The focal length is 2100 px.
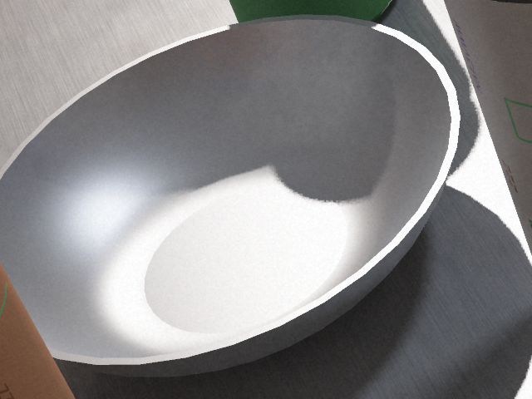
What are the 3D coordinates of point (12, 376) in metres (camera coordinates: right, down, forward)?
(-0.075, 0.052, 0.622)

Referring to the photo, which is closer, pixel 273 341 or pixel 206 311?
pixel 273 341

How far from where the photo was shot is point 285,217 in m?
0.77

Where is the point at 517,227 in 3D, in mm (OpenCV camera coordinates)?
(87, 10, 726)

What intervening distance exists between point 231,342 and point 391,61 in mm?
150

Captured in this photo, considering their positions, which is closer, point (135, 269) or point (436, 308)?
point (436, 308)

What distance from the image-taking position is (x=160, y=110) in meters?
0.81

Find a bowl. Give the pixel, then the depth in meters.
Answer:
(226, 193), 0.789 meters

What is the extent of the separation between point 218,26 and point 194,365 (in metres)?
0.25

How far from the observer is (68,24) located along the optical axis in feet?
3.05

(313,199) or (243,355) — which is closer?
(243,355)

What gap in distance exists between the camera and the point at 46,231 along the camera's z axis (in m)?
0.78

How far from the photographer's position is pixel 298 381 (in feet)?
2.31

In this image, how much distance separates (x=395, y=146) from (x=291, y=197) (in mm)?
45

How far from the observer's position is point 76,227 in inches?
30.80

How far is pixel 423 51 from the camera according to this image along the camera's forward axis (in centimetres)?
74.7

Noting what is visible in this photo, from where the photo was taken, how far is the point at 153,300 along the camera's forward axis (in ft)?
2.48
